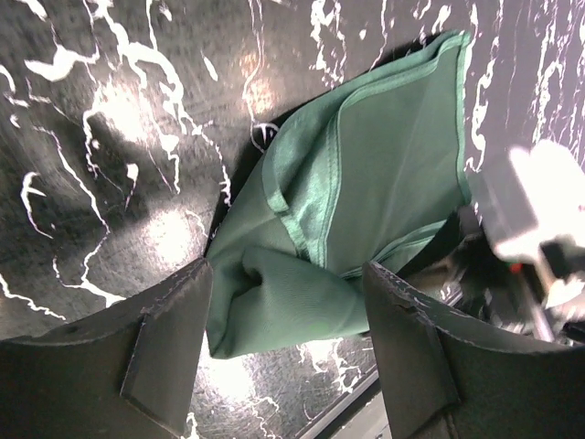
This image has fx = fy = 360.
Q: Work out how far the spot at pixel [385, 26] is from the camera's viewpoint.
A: The camera is 22.2 cm from the spot at pixel [385, 26].
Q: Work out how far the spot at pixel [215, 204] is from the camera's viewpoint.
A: The camera is 18.9 cm from the spot at pixel [215, 204].
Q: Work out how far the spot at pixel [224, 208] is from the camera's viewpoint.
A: The camera is 19.3 cm from the spot at pixel [224, 208].
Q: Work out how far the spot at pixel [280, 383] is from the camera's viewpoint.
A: The camera is 26.8 cm from the spot at pixel [280, 383].
